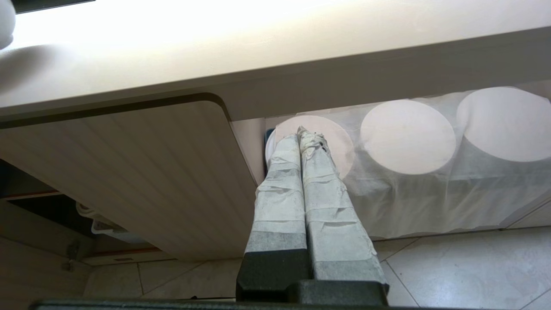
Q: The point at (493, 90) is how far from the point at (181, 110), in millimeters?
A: 900 mm
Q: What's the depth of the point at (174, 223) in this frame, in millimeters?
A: 773 mm
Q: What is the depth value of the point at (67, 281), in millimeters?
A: 1041 mm
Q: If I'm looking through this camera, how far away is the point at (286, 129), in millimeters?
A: 823 mm
